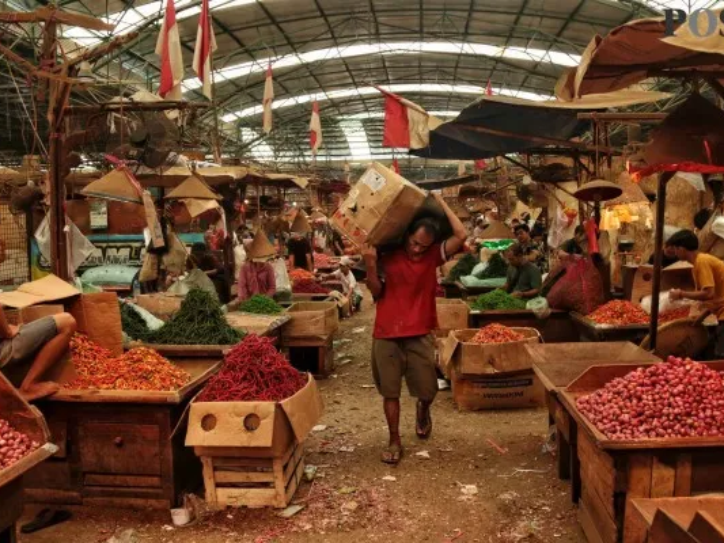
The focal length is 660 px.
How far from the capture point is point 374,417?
634 centimetres

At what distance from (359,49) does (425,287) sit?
61.7 feet

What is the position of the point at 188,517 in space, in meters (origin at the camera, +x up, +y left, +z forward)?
(-1.54, 1.08, 4.13)

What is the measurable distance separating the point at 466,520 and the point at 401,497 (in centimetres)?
52

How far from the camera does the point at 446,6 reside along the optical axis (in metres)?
17.8

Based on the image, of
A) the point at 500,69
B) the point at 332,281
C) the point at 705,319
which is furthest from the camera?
the point at 500,69

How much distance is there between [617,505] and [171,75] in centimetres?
604

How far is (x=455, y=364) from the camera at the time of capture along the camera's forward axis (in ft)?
21.5

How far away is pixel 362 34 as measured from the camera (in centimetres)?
2054

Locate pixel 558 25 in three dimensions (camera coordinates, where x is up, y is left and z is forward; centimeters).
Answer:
(651, -520, 1725)

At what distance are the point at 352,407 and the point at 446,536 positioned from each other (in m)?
2.87

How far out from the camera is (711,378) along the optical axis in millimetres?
3441

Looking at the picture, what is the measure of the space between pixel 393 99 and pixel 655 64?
10.0 feet

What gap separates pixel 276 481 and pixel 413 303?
5.66 feet

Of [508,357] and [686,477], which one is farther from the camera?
[508,357]

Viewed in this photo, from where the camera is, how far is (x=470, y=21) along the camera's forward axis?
61.6ft

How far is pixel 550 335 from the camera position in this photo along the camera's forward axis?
309 inches

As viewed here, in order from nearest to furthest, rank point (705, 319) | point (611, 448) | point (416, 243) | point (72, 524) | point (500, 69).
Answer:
point (611, 448) < point (72, 524) < point (416, 243) < point (705, 319) < point (500, 69)

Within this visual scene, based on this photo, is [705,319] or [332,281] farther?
[332,281]

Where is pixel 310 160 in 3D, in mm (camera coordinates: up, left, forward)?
(7110, 3303, 42297)

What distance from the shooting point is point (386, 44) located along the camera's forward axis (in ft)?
72.0

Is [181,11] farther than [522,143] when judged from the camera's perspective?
Yes

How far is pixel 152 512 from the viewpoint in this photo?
14.1ft
